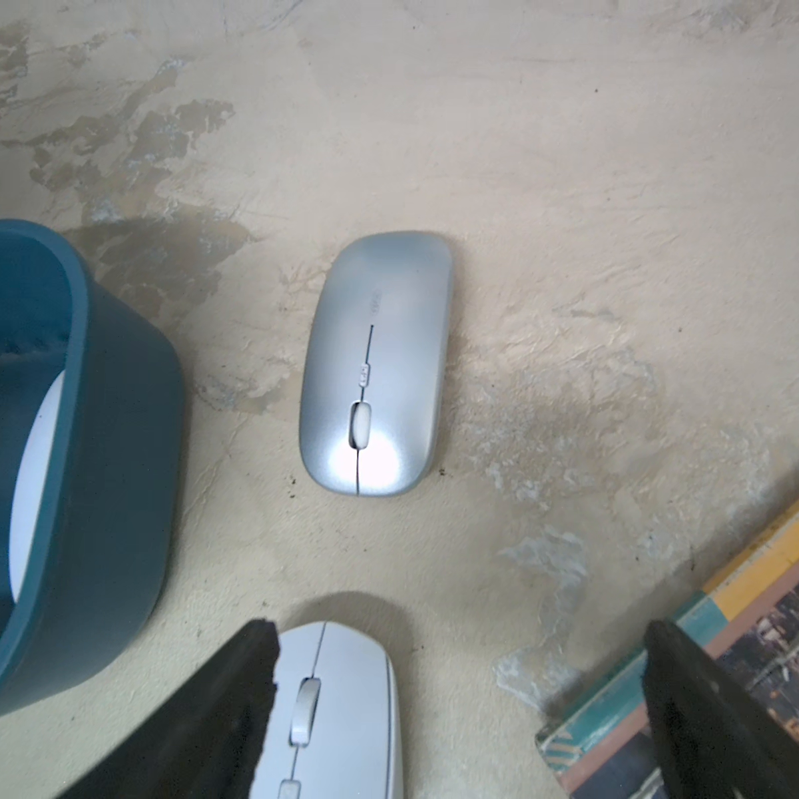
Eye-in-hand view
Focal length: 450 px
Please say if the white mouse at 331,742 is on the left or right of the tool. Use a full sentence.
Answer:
To grasp the white mouse at 331,742, the jaws have to slide left.
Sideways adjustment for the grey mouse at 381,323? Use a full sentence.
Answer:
The side offset from the fingertips to the grey mouse at 381,323 works out to 3.3 cm to the left.
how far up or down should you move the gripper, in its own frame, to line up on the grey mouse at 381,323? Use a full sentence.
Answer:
In the tool frame, the vertical correction needed to align with the grey mouse at 381,323 is 3.2 cm up.
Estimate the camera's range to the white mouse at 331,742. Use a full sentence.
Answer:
From the viewpoint of this photo, the white mouse at 331,742 is 13.9 cm away.
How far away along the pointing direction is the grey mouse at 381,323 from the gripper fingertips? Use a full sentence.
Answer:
The grey mouse at 381,323 lies ahead of the gripper tips, along the gripper axis, by 11.0 cm.
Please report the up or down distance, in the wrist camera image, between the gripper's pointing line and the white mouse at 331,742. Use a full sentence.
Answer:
Relative to where the jaws point in the wrist view, the white mouse at 331,742 is 6.4 cm down.
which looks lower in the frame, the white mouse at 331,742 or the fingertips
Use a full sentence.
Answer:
In the frame, the white mouse at 331,742 appears lower than the fingertips.
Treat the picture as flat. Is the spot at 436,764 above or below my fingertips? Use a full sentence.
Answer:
The spot at 436,764 appears below the fingertips in the picture.
